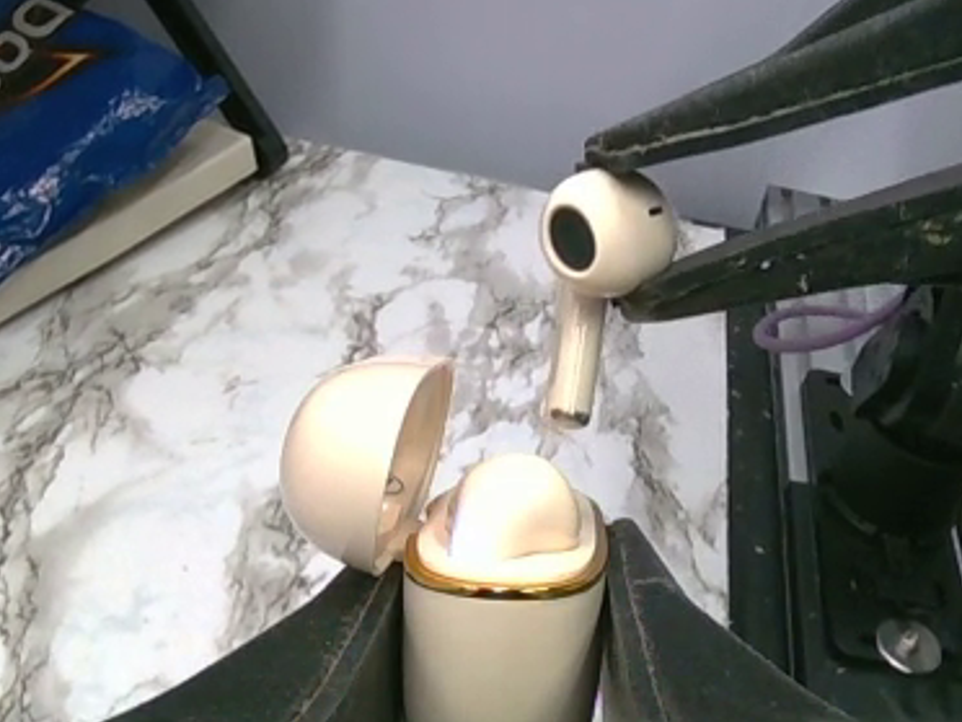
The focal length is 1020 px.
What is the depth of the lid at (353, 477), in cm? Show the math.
Physical size ≈ 2.2 cm
Edges: (333, 555), (385, 357)
Size in pixels = √((385 − 333)² + (555 − 357)²) = 205 px
Distance from the camera = focal length × physical size ÷ size in pixels = 1020 × 2.2 ÷ 205 = 10.9 cm
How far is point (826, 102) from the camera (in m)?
0.11
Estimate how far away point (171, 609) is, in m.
0.41
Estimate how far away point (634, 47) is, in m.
0.68
